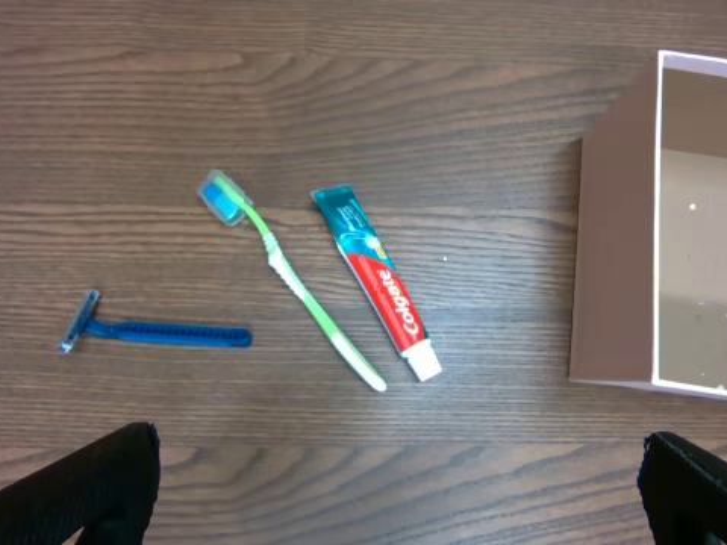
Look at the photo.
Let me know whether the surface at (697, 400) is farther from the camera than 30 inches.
nope
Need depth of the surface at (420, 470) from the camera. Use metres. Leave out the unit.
0.313
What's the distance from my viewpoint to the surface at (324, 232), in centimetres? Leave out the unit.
34.6
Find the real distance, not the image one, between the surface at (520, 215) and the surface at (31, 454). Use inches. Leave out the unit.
14.0
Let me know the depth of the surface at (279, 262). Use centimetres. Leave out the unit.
33.3
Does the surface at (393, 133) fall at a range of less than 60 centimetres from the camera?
yep
